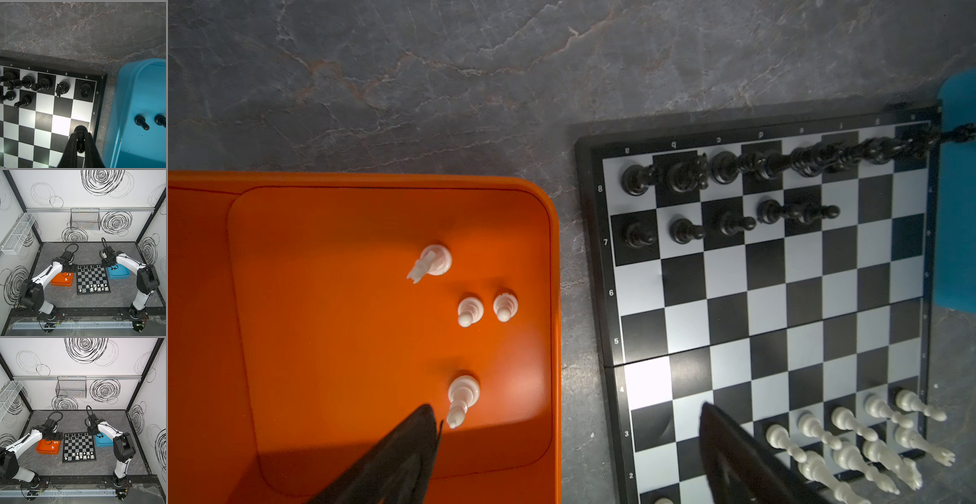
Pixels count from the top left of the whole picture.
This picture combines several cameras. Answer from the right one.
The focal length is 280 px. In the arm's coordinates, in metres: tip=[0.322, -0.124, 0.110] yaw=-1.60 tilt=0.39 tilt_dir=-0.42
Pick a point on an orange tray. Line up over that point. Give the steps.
Orange tray: at (299, 348)
Where the gripper would land: (551, 354)
Offset right in the picture ≈ -0.149 m
Offset up in the picture ≈ -0.009 m (measured parallel to the ground, though from here the point appears above the landing spot)
Picture right, in the arm's axes = (cos(yaw), sin(yaw)) = (cos(-1.60), sin(-1.60)) = (-0.029, -1.000)
Picture up, in the arm's axes = (-sin(yaw), cos(yaw)) = (1.000, -0.029)
Move = offset right × picture right + offset up × picture up = -0.149 × (-0.029, -1.000) + (-0.009) × (1.000, -0.029) = (-0.005, 0.149) m
New position = tip + move = (0.322, -0.124) + (-0.005, 0.149) = (0.317, 0.025) m
Distance to move = √((-0.005)² + 0.149²) = 0.149 m
Lined up before the move (within 0.02 m)? 0.149 ≥ 0.02, so no
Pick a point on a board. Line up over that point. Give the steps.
Board: at (781, 314)
Where the gripper would land: (551, 354)
Offset right in the picture ≈ 0.174 m
Offset up in the picture ≈ -0.001 m
Picture right, in the arm's axes = (cos(yaw), sin(yaw)) = (cos(-1.60), sin(-1.60)) = (-0.029, -1.000)
Picture up, in the arm's axes = (-sin(yaw), cos(yaw)) = (1.000, -0.029)
Move = offset right × picture right + offset up × picture up = 0.174 × (-0.029, -1.000) + (-0.001) × (1.000, -0.029) = (-0.006, -0.174) m
New position = tip + move = (0.322, -0.124) + (-0.006, -0.174) = (0.316, -0.298) m
Distance to move = √((-0.006)² + (-0.174)²) = 0.174 m
Lined up before the move (within 0.02 m)? 0.174 ≥ 0.02, so no
